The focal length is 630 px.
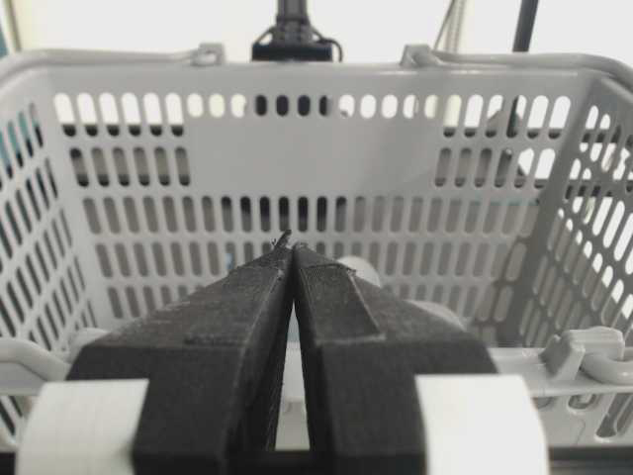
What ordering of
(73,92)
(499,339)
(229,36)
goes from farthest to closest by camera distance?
(229,36) > (499,339) > (73,92)

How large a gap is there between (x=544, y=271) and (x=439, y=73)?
203mm

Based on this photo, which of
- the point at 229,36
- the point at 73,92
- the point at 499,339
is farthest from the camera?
the point at 229,36

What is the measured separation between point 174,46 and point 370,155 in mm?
608

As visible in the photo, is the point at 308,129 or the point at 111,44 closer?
the point at 308,129

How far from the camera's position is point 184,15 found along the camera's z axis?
3.141ft

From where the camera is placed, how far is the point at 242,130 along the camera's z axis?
0.463 m

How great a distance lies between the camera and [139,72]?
42.4cm

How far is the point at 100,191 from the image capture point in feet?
1.634

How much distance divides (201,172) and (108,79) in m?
0.097

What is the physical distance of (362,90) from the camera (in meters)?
0.436

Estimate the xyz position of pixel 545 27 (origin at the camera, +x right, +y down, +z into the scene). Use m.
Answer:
(0.386, -0.332, 1.008)

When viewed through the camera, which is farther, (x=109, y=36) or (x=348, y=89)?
(x=109, y=36)

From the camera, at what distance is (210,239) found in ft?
1.731

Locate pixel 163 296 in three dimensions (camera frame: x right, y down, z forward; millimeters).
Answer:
(-128, 57, 568)

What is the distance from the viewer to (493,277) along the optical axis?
1.839 feet

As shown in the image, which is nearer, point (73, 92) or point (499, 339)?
point (73, 92)

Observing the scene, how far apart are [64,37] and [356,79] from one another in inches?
28.06

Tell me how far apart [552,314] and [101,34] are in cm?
78.9

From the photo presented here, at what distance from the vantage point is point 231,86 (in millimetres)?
431

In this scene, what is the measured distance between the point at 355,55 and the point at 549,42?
0.321m

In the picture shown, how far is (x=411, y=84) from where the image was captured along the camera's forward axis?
1.421 ft

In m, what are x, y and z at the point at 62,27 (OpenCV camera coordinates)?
(-0.375, -0.319, 0.969)
